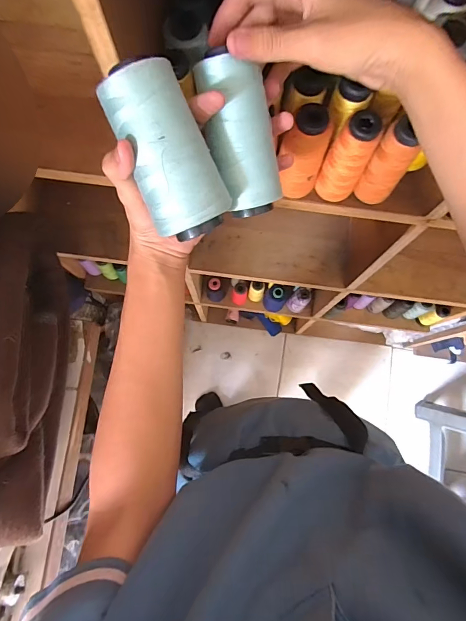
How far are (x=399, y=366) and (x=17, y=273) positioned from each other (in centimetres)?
128.2

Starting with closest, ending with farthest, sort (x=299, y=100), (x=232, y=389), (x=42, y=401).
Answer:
(x=299, y=100)
(x=42, y=401)
(x=232, y=389)

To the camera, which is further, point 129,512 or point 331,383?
point 331,383

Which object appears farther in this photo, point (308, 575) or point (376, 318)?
point (376, 318)

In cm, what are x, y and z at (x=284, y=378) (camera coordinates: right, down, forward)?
(19.3, 25.4, 139.3)

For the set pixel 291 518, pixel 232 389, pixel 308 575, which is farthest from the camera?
pixel 232 389

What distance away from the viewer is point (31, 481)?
18.63 inches

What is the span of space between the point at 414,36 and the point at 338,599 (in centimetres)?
32.9

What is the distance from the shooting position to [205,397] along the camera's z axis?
1.34 m

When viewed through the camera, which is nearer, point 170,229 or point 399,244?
point 170,229

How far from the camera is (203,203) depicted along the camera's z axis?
253 mm

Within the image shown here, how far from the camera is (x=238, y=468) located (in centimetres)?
32.4

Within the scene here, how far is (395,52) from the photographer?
23.7cm

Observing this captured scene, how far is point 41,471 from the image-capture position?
497 millimetres

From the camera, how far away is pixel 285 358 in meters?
1.40

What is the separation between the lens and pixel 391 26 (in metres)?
0.23

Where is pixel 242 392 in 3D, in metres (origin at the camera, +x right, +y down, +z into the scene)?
(0.034, 0.301, 1.377)

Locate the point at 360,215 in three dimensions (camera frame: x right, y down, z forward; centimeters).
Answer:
(15.7, -11.7, 46.1)

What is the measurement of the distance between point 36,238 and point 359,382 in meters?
1.22

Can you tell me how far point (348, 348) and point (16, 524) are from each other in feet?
3.94

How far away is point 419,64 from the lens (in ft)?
0.78

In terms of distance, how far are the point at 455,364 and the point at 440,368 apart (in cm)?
5.0

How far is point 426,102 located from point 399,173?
148 mm
